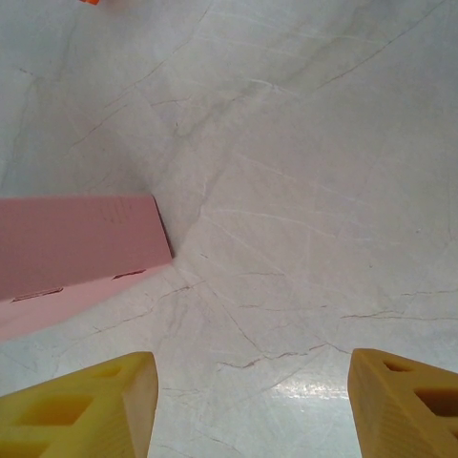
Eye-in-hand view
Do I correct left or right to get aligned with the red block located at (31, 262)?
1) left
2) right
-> 1
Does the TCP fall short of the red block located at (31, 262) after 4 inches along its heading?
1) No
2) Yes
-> 1
